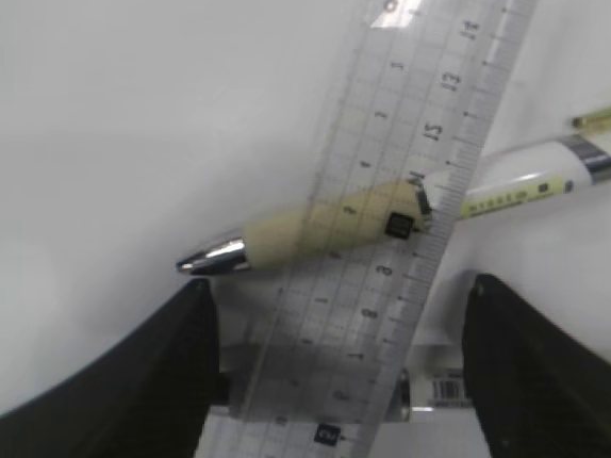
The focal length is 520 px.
Q1. gripper to the ruler at (x=436, y=42) move?? left right up down fwd back
(Unit: cm) Reply in plain English.
A1. In gripper coordinates, the offset from the fingertips to the ruler at (x=436, y=42) is 1.9 cm to the right, 5.7 cm up and 0.1 cm back.

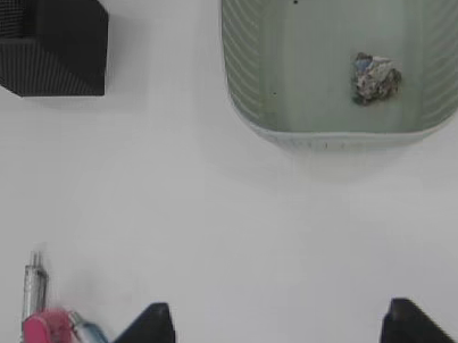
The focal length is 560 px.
Q2. gripper to the grey-green perforated plastic basket at (x=399, y=5) move?? left right up down fwd back
(Unit: cm) Reply in plain English.
A2. In gripper coordinates, the offset from the fingertips to the grey-green perforated plastic basket at (x=399, y=5) is 10.4 cm to the right, 3.1 cm up and 35.4 cm forward.

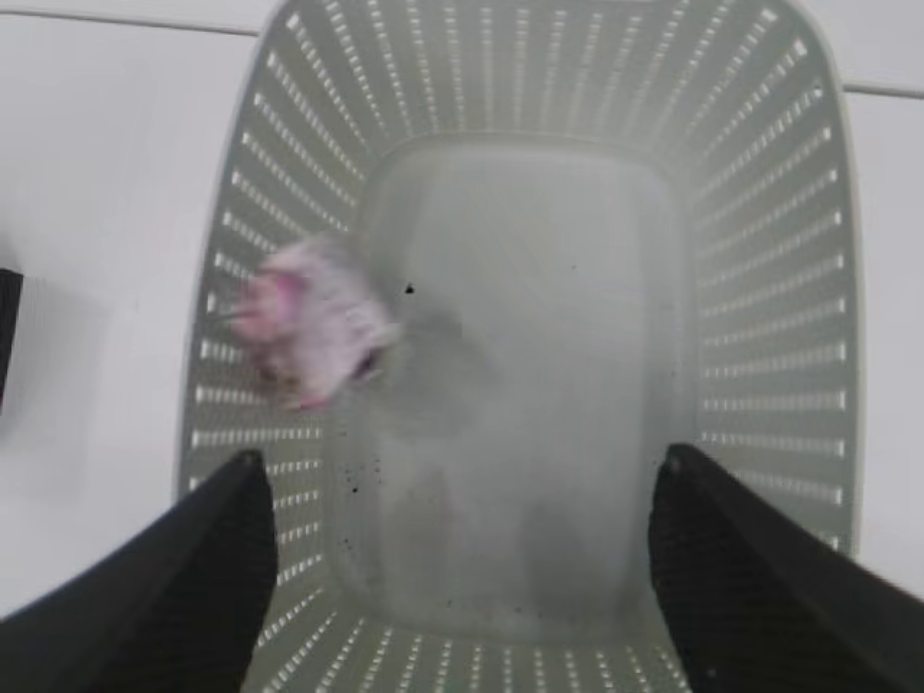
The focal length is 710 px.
Q3. gripper to the basket at (x=592, y=195) move?? left right up down fwd back
(Unit: cm) Reply in plain English.
A3. In gripper coordinates, the offset from the fingertips to the basket at (x=592, y=195) is 5.3 cm to the right, 0.6 cm up and 15.8 cm forward.

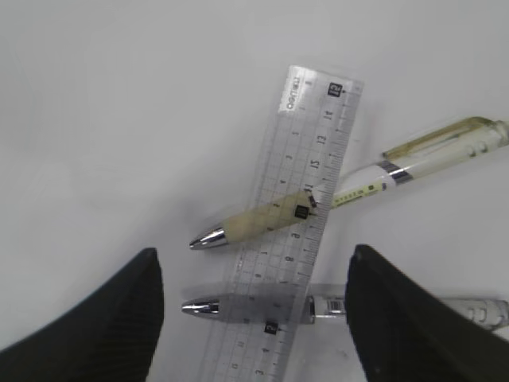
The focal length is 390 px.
Q4. gripper to the cream-grip pen at (x=472, y=137) move?? left right up down fwd back
(Unit: cm) Reply in plain English.
A4. In gripper coordinates, the offset from the fingertips to the cream-grip pen at (x=472, y=137) is 8.9 cm to the right, 2.2 cm up and 4.7 cm forward.

